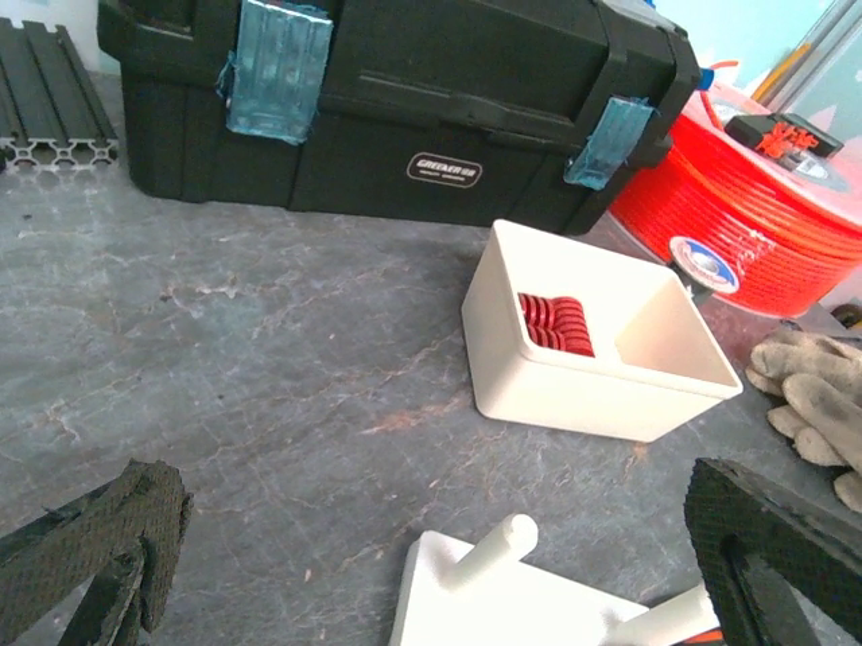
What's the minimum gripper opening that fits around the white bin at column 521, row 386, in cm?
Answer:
About 17.7 cm, judging by the image.
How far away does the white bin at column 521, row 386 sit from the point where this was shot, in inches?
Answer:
The depth is 11.3 in.
